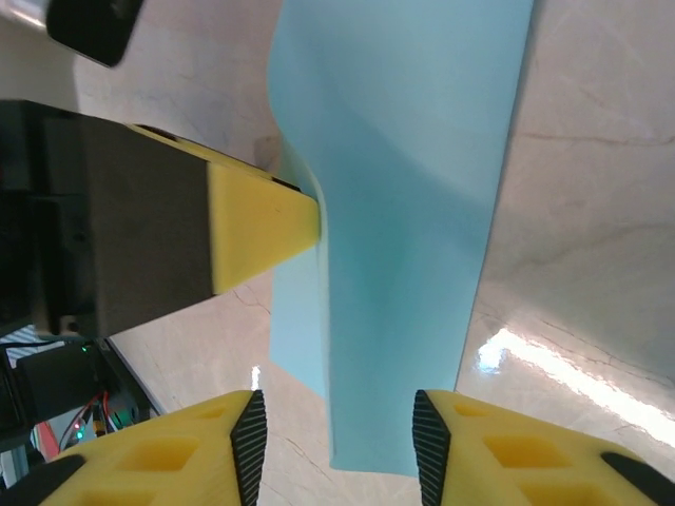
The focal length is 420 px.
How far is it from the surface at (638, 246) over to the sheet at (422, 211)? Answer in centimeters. Approximately 5.8cm.
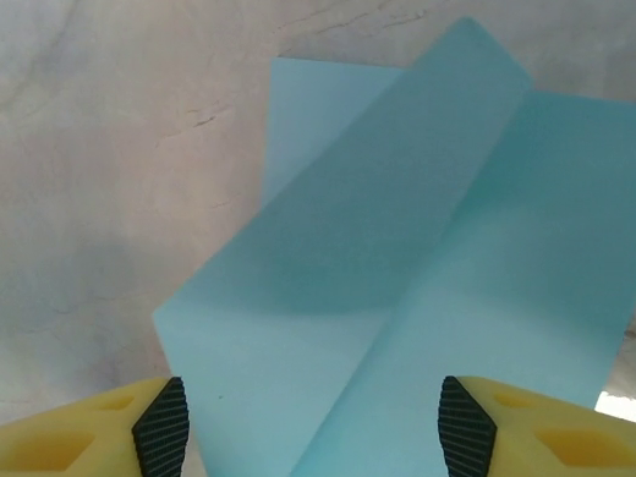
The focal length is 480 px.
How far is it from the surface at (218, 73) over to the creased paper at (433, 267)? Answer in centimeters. Approximately 8.6cm.
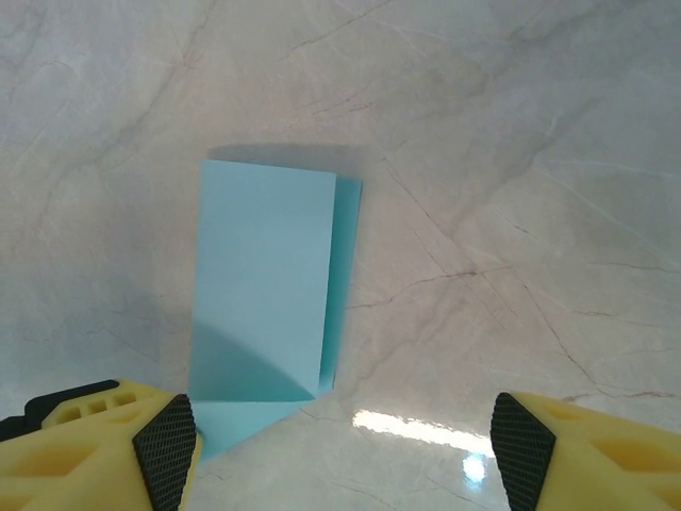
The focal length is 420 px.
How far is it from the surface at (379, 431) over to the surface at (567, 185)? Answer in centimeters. Approximately 12.6cm.
